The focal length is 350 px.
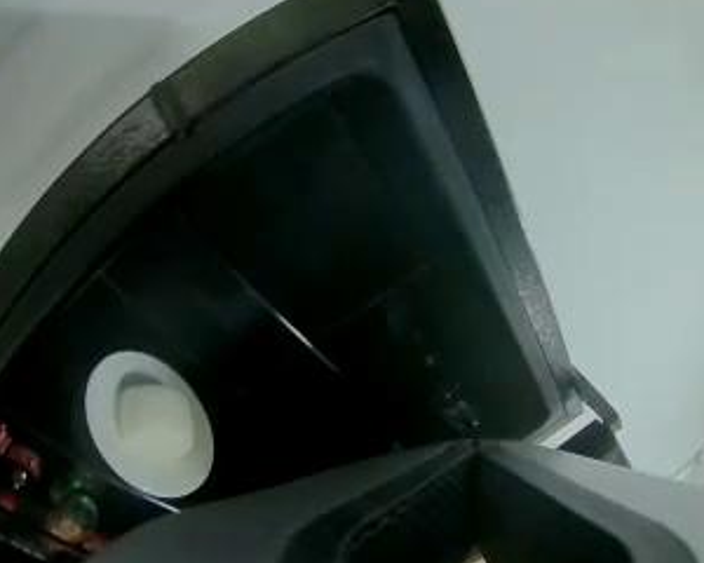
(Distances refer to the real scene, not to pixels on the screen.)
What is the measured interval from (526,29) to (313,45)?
0.577m

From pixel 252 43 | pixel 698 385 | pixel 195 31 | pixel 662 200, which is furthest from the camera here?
pixel 698 385

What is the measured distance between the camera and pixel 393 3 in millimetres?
112

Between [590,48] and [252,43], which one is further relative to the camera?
[590,48]

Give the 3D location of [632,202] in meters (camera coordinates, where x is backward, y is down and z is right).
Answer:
(-0.659, -0.196, 0.660)

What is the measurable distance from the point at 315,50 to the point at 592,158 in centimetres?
71.7

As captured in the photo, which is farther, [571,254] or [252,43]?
[571,254]

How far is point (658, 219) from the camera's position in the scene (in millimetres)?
694

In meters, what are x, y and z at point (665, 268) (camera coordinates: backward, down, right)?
(-0.782, -0.034, 0.921)

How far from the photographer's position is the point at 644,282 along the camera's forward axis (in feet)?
2.595

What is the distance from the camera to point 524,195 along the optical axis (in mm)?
622

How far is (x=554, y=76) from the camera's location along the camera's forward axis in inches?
20.21

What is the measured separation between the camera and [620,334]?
87.4 cm

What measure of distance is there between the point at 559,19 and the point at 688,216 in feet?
2.374

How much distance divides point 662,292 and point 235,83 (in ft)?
4.028

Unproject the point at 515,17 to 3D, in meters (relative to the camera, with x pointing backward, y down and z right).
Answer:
(-0.464, -0.450, 0.239)

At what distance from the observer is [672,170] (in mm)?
628

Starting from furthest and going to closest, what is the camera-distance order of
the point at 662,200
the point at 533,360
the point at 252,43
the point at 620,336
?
the point at 620,336
the point at 662,200
the point at 533,360
the point at 252,43

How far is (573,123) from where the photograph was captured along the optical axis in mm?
559

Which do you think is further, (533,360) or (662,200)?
(662,200)

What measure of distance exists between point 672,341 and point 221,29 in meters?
1.582

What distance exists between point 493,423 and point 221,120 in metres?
0.297

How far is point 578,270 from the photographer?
0.731 metres
